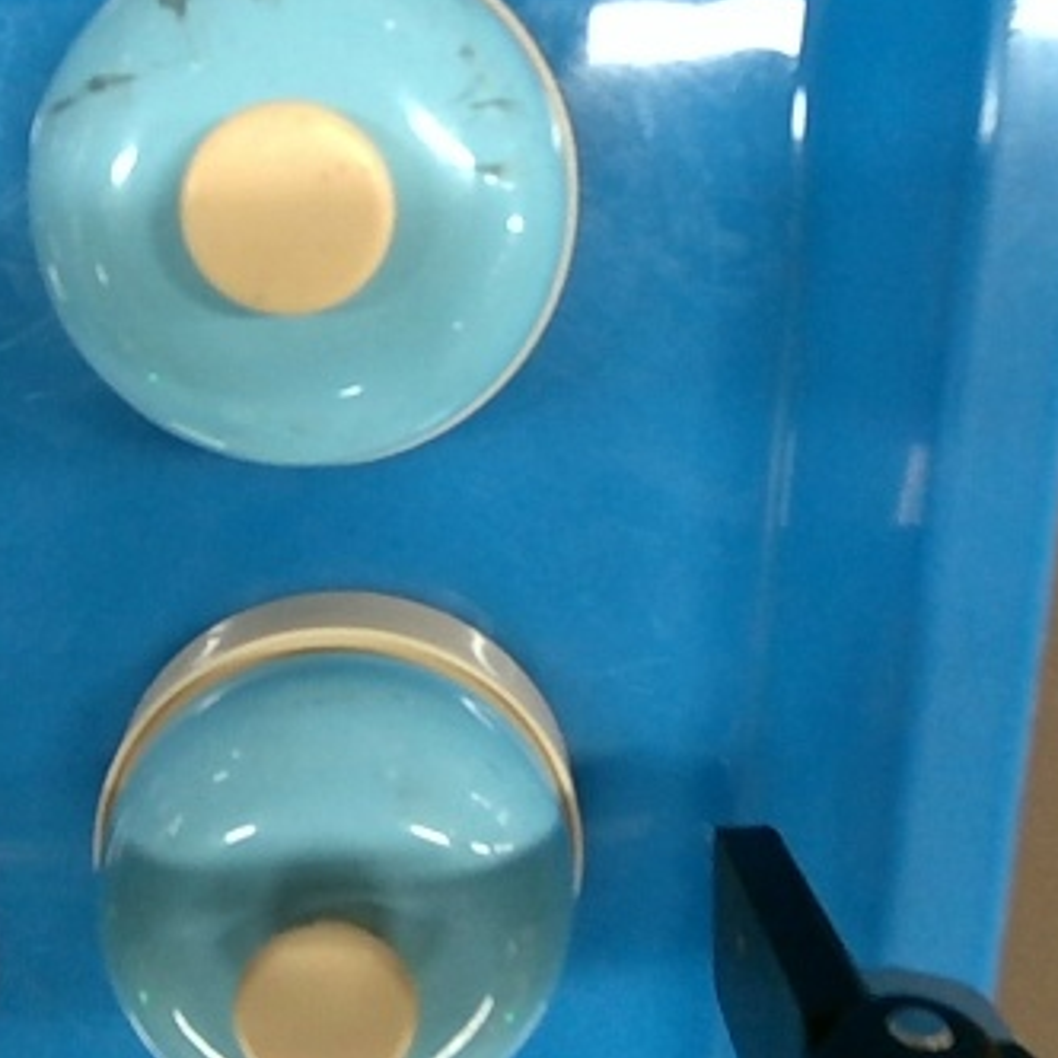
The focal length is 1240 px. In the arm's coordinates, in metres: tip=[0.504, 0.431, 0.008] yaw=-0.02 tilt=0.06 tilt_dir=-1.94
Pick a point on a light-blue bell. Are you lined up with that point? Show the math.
Light-blue bell: pixel (329, 893)
Going straight down, the gripper lands at: (350, 852)
Error right in the picture ≈ 0.001 m
Error up in the picture ≈ 0.011 m (measured in the arm's xy plane; from this camera angle, the point appears below the landing spot)
Picture right, in the arm's axes = (cos(yaw), sin(yaw)) = (cos(-0.02), sin(-0.02)) = (1.000, -0.020)
Picture up, in the arm's axes = (-sin(yaw), cos(yaw)) = (0.020, 1.000)
Move = error right × picture right + error up × picture up = 0.001 × (1.000, -0.020) + 0.011 × (0.020, 1.000) = (0.001, 0.011) m
Goal = tip + move = (0.504, 0.431) + (0.001, 0.011) = (0.505, 0.442) m
Length of the move = √(0.001² + 0.011²) = 0.011 m
Lined up (within 0.02 m)? 0.011 < 0.02, so yes
